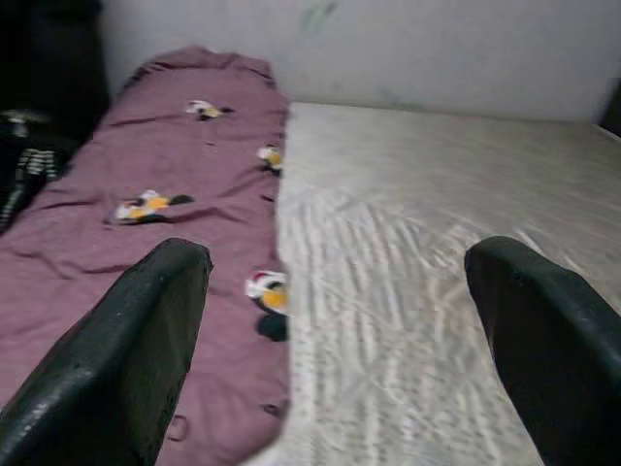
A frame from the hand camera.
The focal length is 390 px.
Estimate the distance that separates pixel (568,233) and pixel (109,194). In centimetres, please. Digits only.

97.3

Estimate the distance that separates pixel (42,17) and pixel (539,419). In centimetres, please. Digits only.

122.5

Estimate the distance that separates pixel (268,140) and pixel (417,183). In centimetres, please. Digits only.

39.8

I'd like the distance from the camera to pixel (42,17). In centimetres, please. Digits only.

94.2

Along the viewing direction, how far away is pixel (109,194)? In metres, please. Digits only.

0.793

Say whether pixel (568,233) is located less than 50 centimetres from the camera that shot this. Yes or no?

No.

